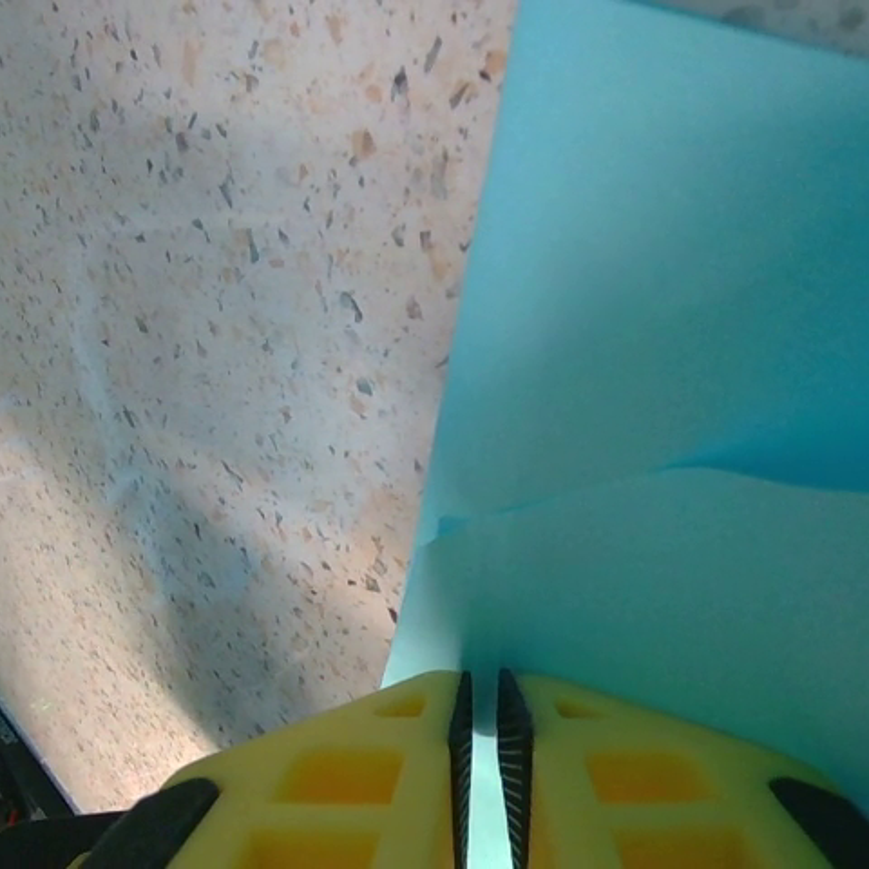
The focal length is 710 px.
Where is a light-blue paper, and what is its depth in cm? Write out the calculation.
Location: (741, 496)
Opposite edges: (729, 731), (862, 63)
Size in pixels = sqrt((862 - 729)^2 + (731 - 63)^2) = 681 px
Real size ≈ 5.8 cm
Distance from the camera = focal length * real size / size in pixels = 710 * 5.8 / 681 = 6.0 cm
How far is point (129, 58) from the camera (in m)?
0.107
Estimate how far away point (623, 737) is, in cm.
7.1
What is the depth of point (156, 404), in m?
0.139
